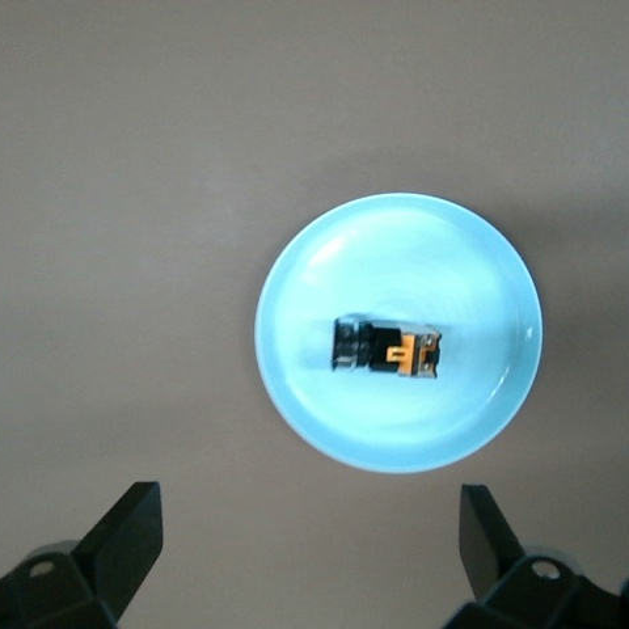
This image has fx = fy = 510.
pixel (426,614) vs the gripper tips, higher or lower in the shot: lower
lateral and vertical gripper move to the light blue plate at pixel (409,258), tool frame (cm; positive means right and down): [5, -9]
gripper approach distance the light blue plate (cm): 18
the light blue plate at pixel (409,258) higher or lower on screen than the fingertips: higher
